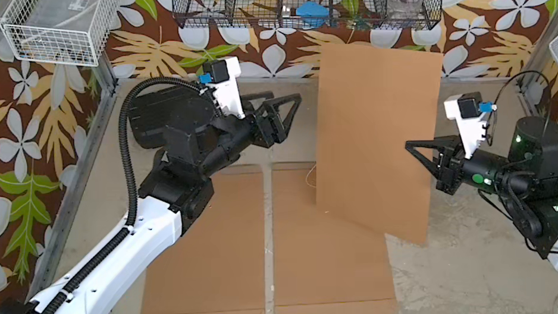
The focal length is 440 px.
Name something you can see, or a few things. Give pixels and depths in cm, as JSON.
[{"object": "blue object in basket", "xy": [313, 15], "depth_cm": 95.4}]
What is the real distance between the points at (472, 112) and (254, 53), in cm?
70.9
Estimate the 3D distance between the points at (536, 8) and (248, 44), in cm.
74.1
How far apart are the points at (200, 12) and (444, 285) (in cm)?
85.2
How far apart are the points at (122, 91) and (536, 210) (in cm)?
105.5
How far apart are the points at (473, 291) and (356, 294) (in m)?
0.23
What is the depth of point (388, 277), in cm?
89.3
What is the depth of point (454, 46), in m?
1.18
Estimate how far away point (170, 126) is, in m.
0.56
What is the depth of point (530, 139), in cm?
56.5
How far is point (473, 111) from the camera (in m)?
0.62
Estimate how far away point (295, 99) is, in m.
0.69
